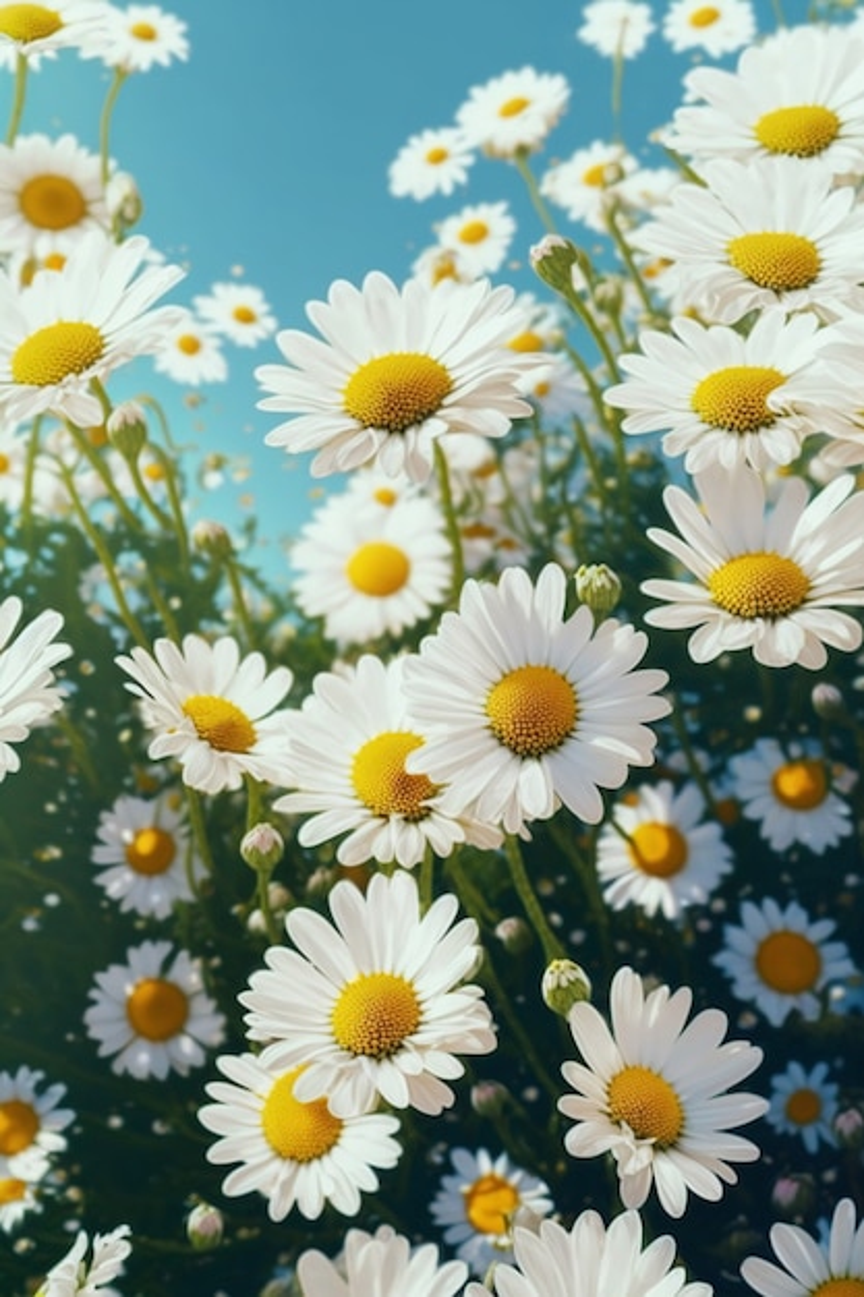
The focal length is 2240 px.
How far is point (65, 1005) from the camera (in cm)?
44.2
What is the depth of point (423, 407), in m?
0.339
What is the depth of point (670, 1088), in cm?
32.0
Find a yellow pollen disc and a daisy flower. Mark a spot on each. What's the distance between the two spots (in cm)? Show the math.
Yellow pollen disc: pixel (396, 390), depth ≈ 34.2 cm
Daisy flower: pixel (396, 373), depth ≈ 34.4 cm
Offset across the image ≈ 0.3 cm
Depth offset = 34.4 - 34.2 = 0.2 cm
Total distance = √(offset across the image² + depth offset²) = √(0.3² + 0.2²) = 0.4 cm
